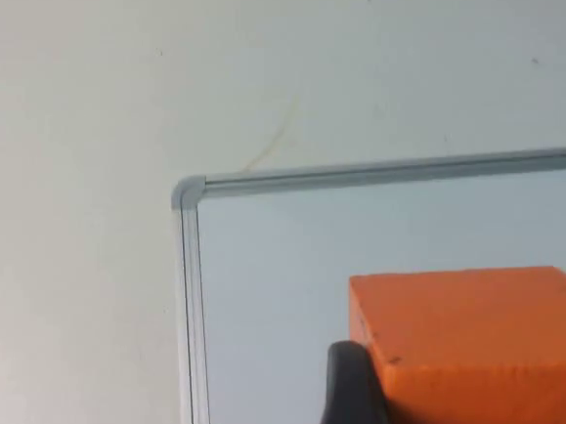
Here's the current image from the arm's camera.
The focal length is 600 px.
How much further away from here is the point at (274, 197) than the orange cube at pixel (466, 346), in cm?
32.9 cm
